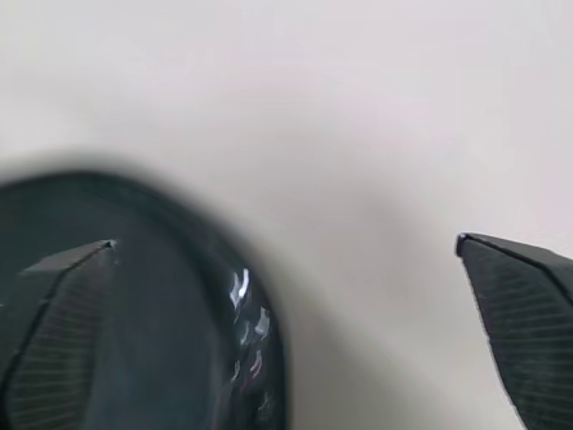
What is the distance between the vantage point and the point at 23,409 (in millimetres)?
61

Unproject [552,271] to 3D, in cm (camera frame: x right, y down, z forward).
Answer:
(4.0, 0.9, 8.1)

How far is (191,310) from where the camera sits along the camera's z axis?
6.82 inches

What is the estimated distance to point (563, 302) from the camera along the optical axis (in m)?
0.076

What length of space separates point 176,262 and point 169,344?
0.098 feet

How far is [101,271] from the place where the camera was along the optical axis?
9.2 cm

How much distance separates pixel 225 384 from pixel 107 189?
9.2 cm

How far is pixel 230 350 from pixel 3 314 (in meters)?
0.105

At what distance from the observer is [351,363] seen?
16.3 centimetres

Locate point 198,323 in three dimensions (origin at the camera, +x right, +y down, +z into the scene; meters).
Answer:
(-0.030, 0.037, 0.171)

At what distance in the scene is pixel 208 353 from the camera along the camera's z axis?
0.539ft

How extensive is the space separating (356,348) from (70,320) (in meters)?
0.109

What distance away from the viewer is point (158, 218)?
191 millimetres

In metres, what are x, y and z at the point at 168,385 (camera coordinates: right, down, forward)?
(-0.037, 0.054, 0.159)

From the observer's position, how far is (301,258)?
0.622 ft

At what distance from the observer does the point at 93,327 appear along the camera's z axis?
0.279ft
